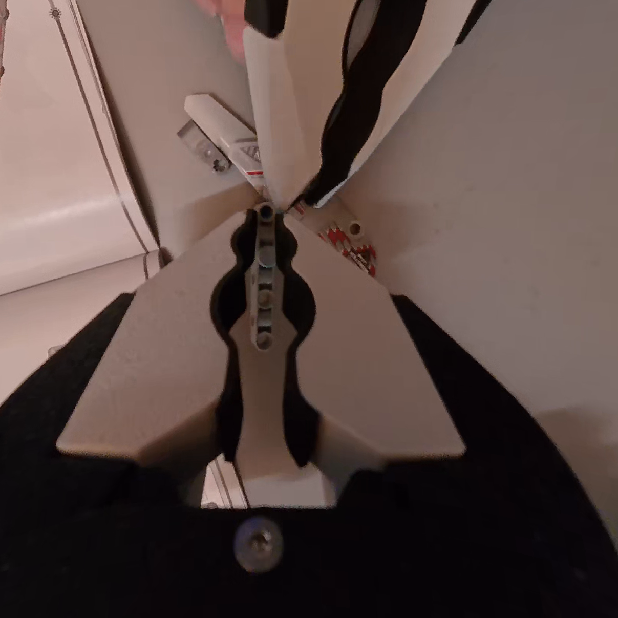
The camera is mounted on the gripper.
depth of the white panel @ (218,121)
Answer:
About 5.9 in
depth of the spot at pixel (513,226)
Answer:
About 7.6 in
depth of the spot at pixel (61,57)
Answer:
About 5.2 in
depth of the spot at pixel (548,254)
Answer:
About 7.9 in
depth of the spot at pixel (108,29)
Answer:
About 5.3 in
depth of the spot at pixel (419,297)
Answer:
About 7.6 in
